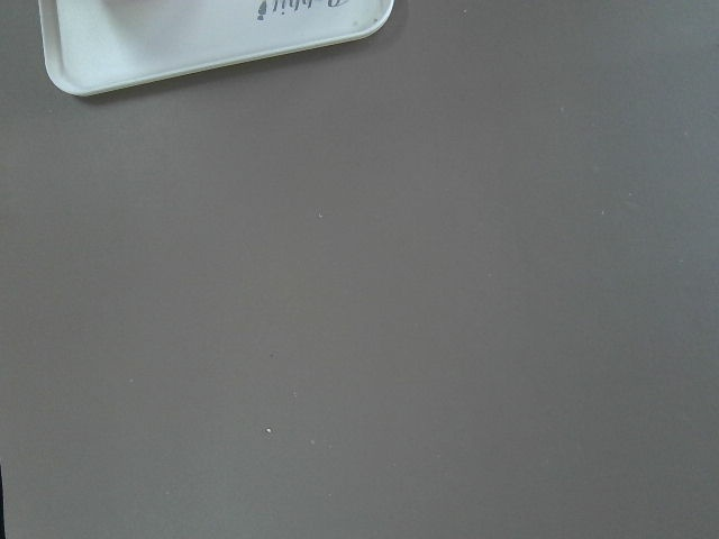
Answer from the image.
The surface at <625, 92> and the surface at <656, 362>: distance? In millimetres, please. Number only.

209

How far apart, point to point, are the surface at <137, 284> and the surface at <690, 336>? In millimetres, please. Number only.

443

I'm wondering how far the surface at <257, 21> is from the surface at <344, 389>. In millimetres, please. Number only.

312

How far off is the surface at <137, 284> from whoever took this picture? In millimetres, please. Number only.

444

Estimate depth: the surface at <656, 362>. In millimetres, please. Number only.

396

How far from the camera would you say the surface at <344, 389> is? In millimetres, please. Number only.

421

depth of the surface at <625, 92>
In millimetres, please. Number only.

405

More than 200 millimetres between the camera and the surface at <257, 21>? Return a boolean.

True

